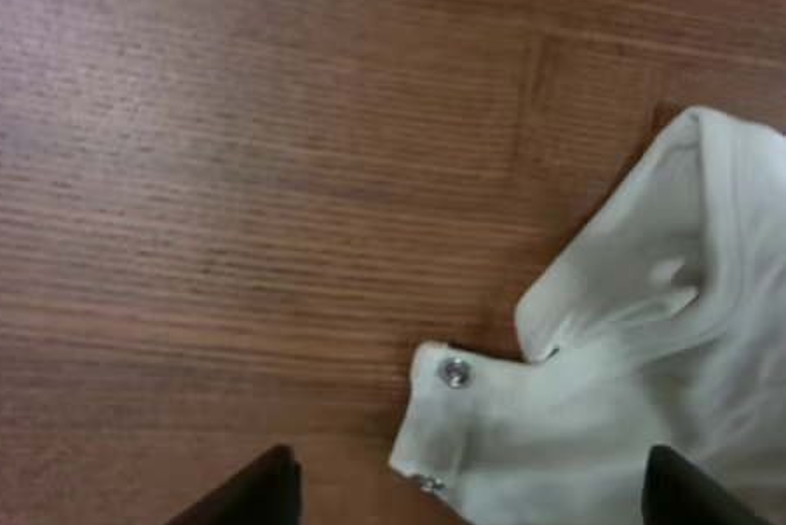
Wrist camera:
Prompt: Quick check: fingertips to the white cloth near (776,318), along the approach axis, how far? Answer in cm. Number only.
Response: 8.4

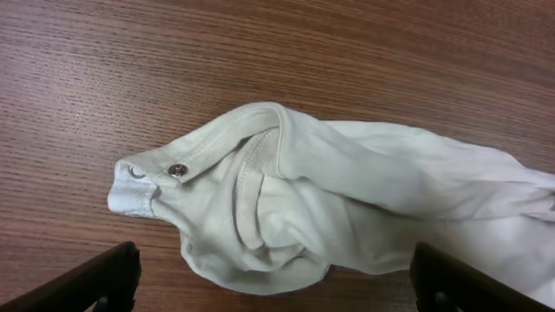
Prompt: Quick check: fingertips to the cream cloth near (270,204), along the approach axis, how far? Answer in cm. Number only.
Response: 6.3

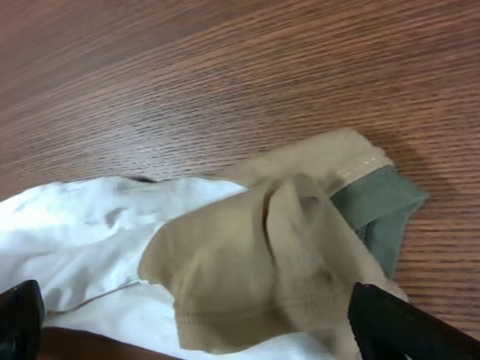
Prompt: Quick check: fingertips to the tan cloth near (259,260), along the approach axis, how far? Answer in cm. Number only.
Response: 3.2

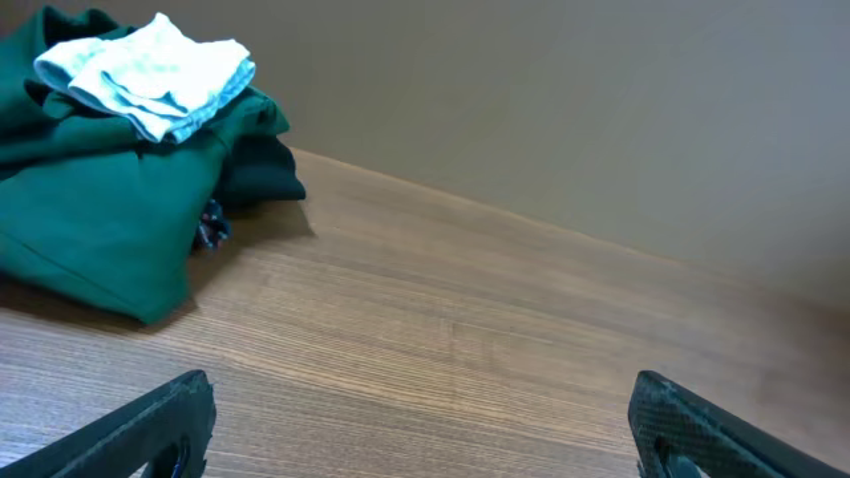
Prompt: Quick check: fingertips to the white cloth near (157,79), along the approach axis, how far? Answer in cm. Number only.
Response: 27.2

